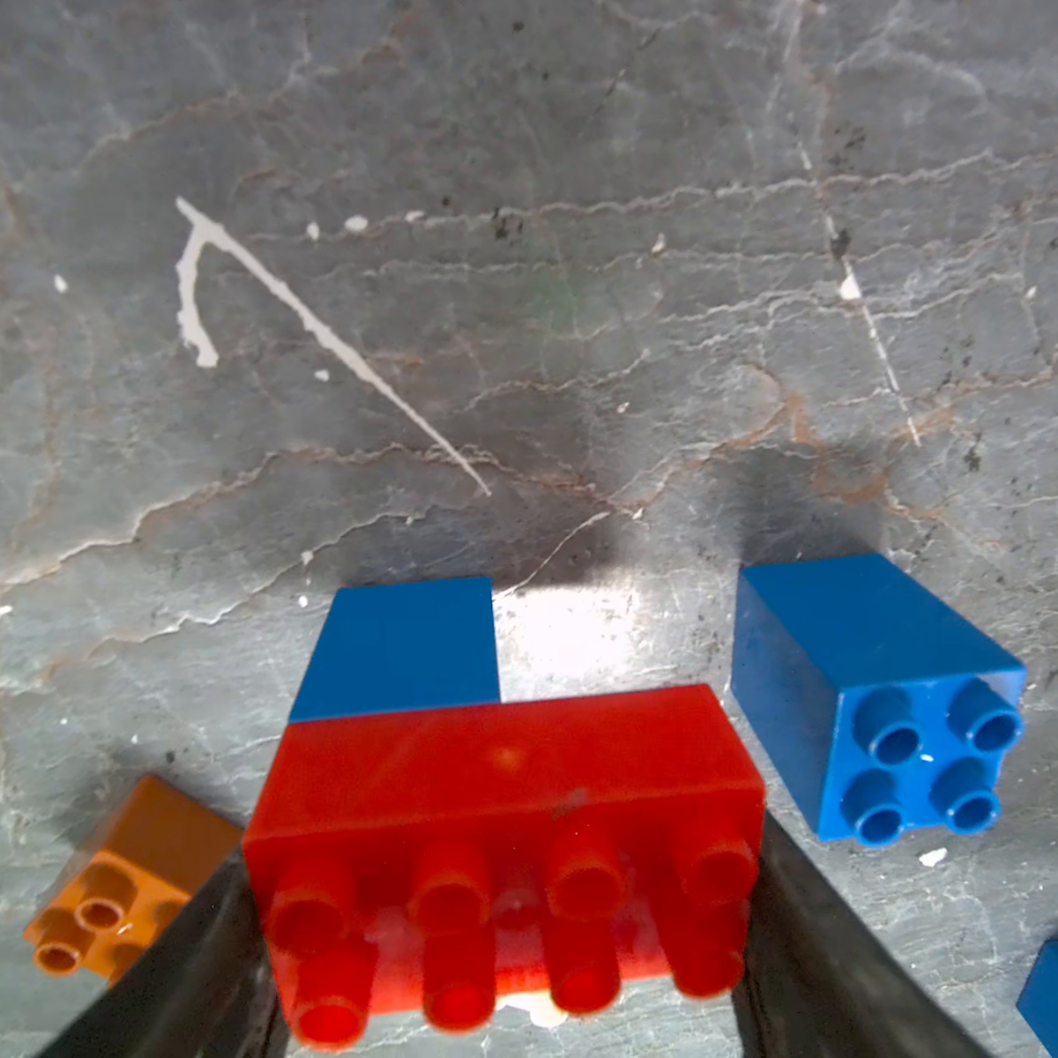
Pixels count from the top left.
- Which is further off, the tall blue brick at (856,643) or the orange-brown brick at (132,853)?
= orange-brown brick
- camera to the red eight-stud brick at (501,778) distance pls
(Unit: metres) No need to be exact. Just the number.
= 0.07
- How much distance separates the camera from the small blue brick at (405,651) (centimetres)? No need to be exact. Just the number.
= 10
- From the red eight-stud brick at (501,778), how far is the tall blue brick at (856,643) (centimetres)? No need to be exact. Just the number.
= 7
